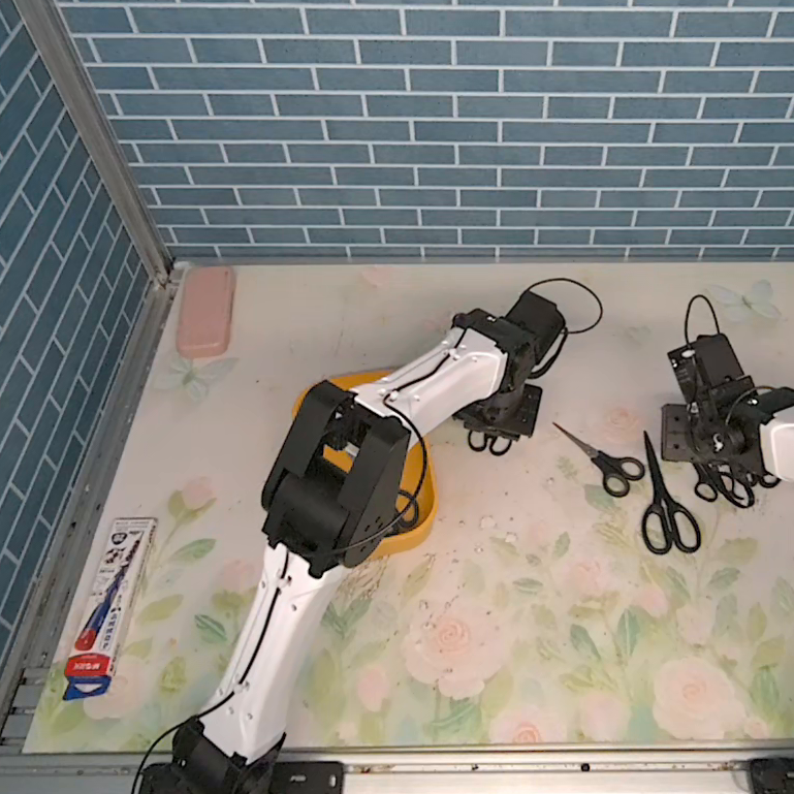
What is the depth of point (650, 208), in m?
1.19
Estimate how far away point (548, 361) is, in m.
0.90
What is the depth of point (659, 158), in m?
1.11
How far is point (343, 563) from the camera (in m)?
0.59
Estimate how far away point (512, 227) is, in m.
1.22
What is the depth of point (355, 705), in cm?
81.5
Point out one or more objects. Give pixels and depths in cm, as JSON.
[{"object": "pink pencil case", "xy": [204, 313], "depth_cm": 113.6}]
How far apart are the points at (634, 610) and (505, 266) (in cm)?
58.5
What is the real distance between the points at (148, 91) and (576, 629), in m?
0.89
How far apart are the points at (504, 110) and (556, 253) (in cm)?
28.9
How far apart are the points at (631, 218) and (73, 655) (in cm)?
94.0
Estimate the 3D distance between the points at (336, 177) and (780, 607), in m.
0.84
